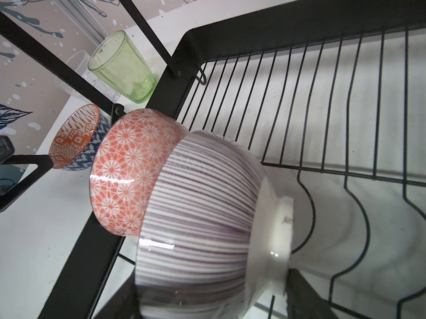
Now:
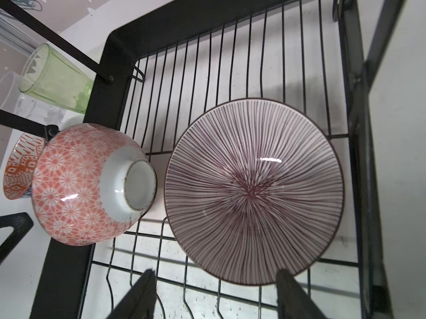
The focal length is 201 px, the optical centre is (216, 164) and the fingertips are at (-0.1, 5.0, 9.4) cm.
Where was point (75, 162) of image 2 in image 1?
[145, 142]
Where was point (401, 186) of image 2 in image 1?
out of view
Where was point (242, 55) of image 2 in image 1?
[326, 77]
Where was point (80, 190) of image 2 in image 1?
[142, 171]
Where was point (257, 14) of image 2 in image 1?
[350, 38]
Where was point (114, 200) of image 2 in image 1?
[165, 194]
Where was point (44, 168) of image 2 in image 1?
[113, 139]
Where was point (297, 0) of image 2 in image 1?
[402, 30]
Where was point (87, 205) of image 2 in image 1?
[143, 190]
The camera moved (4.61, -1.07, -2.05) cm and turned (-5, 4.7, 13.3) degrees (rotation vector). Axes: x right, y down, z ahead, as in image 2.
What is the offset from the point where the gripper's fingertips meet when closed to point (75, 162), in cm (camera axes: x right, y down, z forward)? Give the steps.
Same point in image 1: (145, 142)
Lens distortion: small
With the camera's turn undone = (145, 142) rotated by (5, -4.7, -13.3) degrees = (120, 143)
Parallax in x = 120 - 75 = 45 px
Pixels from centre = 120 - 216 = -96 px
Depth = (focal length * move right - pixels from centre * move ahead) / parallax = (201 * 4.61 - (-96) * (-2.05)) / 45 = (926.61 - 196.8) / 45 = 729.81 / 45 = 16.2 cm
Right of the camera = (x - centre x) * depth / focal length = (75 - 216) * 16.2 / 201 = -11.4 cm
Down from the camera = (y - centre y) * depth / focal length = (162 - 164) * 16.2 / 201 = -0.2 cm
From the fingertips = (right, down, depth) - fingertips = (-11.4, -0.2, 16.2) - (-0.1, 5.0, 9.4) = (-11.3, -5.2, 6.8) cm
If I closed now, would that point be between the fingertips? no
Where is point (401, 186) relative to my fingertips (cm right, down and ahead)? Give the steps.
Same point in image 1: out of view, so can't triangulate
Estimated depth ≈ 15.4 cm
Right of the camera ≈ 14.3 cm
Down from the camera ≈ 1.6 cm
From the fingertips = (right, down, depth) - fingertips = (14.3, 1.6, 15.4) - (-0.1, 5.0, 9.4) = (14.4, -3.4, 6.0) cm
If I closed now, would that point be between the fingertips? no
